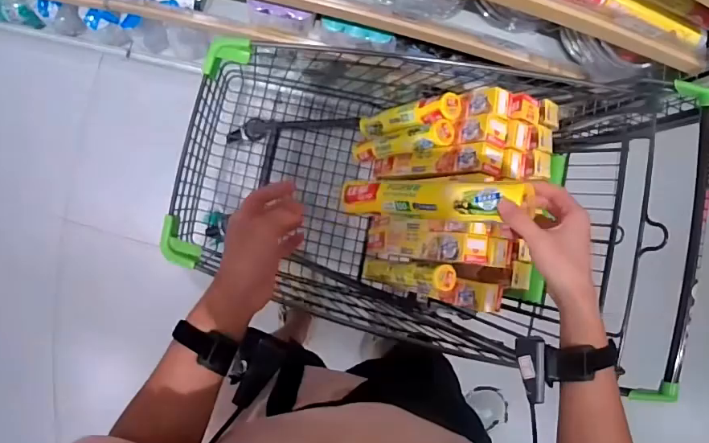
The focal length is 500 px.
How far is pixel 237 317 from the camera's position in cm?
46.1

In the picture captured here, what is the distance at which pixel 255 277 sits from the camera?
47.3cm

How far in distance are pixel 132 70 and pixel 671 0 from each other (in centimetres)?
170.0

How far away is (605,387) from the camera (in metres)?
0.420

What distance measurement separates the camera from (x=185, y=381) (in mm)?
429

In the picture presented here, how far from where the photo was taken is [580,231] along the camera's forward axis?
0.469 meters

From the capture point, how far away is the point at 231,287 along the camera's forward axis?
0.460m

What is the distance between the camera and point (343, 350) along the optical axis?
60.00 inches

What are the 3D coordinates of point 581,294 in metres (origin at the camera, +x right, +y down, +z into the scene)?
(0.217, 0.077, 0.448)

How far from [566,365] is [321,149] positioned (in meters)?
0.723

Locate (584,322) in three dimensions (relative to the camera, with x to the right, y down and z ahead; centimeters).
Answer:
(21.9, 10.5, 44.2)

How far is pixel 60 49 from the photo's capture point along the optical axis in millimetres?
1327

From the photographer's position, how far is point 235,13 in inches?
42.50

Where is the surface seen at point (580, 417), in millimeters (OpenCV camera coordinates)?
(205, 197, 418)

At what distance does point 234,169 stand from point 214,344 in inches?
24.61
